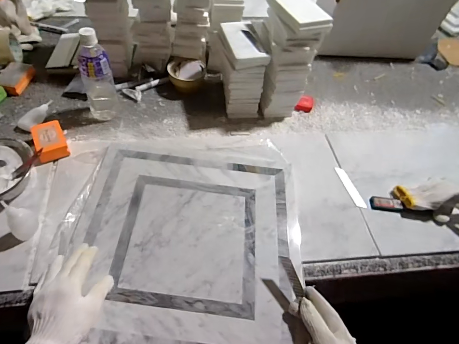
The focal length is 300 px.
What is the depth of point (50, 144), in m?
0.624
